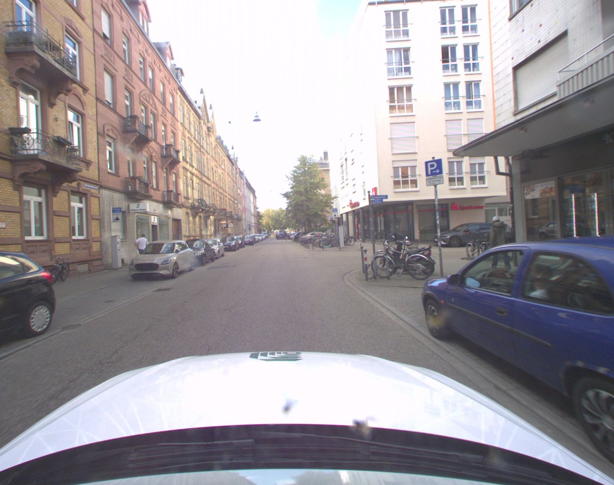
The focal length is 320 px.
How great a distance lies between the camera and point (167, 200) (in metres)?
24.6

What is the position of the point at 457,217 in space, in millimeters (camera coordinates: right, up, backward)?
(11790, 2008, -26896)

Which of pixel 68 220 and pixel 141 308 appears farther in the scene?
pixel 68 220

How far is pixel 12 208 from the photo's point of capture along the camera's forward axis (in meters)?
9.43

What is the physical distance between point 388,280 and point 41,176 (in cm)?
1291

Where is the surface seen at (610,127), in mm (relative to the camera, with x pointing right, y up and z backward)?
(6664, 2557, -7816)

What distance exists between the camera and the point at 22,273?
16.5ft

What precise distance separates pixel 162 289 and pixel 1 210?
5.77m

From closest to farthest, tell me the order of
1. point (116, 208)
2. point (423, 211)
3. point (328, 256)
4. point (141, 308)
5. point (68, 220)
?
point (141, 308)
point (68, 220)
point (116, 208)
point (328, 256)
point (423, 211)

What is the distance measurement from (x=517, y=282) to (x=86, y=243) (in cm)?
1593

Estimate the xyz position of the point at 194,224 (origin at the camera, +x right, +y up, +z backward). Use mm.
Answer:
(-12080, 1888, -32197)

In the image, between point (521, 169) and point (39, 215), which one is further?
point (39, 215)

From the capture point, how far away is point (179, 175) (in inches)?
1082

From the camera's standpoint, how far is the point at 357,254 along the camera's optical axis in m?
19.4

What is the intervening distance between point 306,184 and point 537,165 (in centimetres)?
3555

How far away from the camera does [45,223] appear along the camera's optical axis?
36.6 ft

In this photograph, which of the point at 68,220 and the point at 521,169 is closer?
the point at 521,169

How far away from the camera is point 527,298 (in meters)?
2.98

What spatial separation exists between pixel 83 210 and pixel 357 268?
1258 centimetres

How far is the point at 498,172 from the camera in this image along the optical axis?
10.7 m

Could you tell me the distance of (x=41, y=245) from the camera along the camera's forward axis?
35.2 ft

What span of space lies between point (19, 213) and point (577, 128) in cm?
1615

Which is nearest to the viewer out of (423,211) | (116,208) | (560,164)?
(560,164)
